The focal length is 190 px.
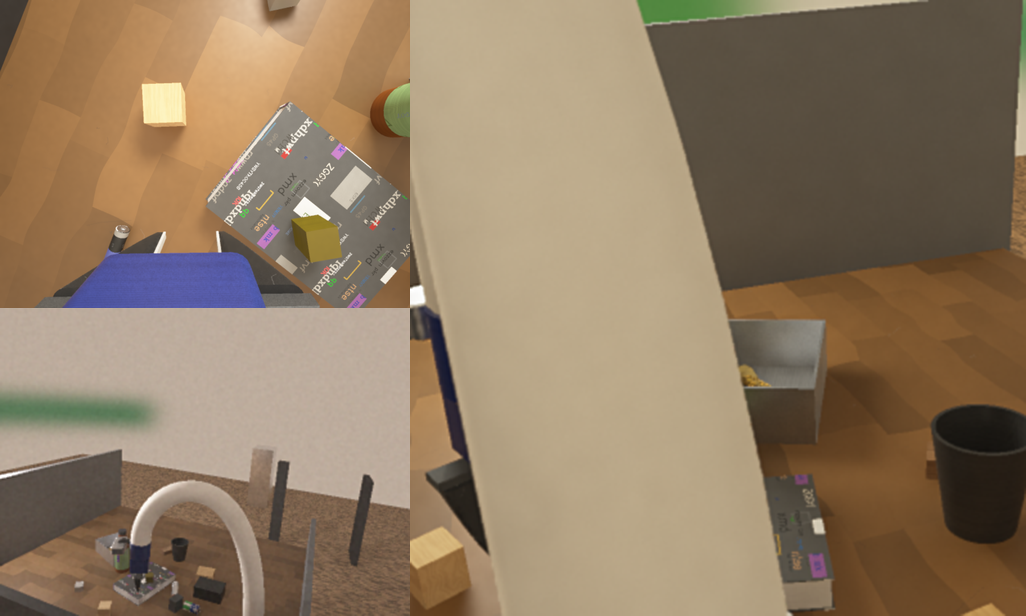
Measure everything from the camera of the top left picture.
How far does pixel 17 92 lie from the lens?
19.3cm

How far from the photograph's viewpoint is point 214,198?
0.174 metres

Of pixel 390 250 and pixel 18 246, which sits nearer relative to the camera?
pixel 390 250

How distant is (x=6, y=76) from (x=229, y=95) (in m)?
0.233

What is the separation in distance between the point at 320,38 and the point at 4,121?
13.43 inches

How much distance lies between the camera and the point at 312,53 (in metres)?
0.192

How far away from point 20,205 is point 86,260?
9.2cm

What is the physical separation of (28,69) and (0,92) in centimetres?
3.8

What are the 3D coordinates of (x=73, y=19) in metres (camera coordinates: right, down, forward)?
(-0.135, -0.138, 0.190)

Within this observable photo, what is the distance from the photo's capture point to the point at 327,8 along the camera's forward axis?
18.9cm

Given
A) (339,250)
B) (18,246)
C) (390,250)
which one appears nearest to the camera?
(339,250)

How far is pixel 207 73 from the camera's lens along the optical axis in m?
0.193

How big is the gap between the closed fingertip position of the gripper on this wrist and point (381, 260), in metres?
0.193

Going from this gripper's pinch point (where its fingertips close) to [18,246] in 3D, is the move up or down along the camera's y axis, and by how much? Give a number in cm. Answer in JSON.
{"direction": "down", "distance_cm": 4.7}

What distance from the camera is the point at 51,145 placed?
196 millimetres

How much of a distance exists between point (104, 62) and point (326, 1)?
0.773ft

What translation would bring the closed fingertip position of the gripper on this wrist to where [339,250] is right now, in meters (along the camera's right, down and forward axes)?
(0.119, 0.024, 0.026)

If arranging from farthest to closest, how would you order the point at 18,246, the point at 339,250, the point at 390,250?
1. the point at 18,246
2. the point at 390,250
3. the point at 339,250

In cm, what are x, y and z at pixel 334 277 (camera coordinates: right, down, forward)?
(12.5, 11.9, 17.8)

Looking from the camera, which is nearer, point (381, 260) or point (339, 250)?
point (339, 250)

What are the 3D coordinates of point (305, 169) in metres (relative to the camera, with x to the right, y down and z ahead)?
(0.094, 0.015, 0.173)

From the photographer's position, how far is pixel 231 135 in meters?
0.196

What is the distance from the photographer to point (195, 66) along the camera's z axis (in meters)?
0.192

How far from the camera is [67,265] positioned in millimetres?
203

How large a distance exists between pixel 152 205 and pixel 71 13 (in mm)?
215

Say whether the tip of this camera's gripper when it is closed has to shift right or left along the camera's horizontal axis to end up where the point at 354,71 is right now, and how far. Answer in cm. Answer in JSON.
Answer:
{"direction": "right", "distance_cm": 16.4}

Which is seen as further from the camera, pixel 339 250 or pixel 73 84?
pixel 73 84
